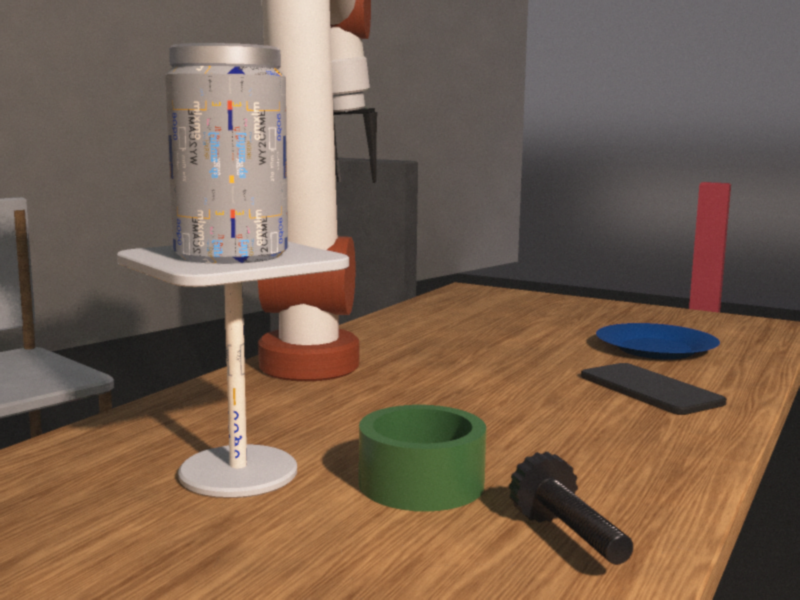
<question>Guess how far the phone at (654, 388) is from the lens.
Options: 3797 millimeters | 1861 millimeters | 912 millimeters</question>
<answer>912 millimeters</answer>
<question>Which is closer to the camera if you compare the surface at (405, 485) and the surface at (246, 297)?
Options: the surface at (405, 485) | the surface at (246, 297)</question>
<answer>the surface at (405, 485)</answer>
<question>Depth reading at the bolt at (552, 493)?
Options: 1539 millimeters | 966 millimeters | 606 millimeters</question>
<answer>606 millimeters</answer>
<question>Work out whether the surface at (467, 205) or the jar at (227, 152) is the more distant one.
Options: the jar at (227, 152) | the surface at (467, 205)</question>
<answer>the surface at (467, 205)</answer>
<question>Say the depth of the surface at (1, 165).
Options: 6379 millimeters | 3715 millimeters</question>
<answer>3715 millimeters</answer>
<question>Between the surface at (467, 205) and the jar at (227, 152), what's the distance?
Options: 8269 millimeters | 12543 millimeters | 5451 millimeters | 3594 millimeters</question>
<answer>5451 millimeters</answer>
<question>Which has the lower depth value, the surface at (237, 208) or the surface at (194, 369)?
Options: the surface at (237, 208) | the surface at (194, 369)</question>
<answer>the surface at (237, 208)</answer>
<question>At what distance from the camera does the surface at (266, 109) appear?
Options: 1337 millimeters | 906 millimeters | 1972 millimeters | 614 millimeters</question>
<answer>614 millimeters</answer>
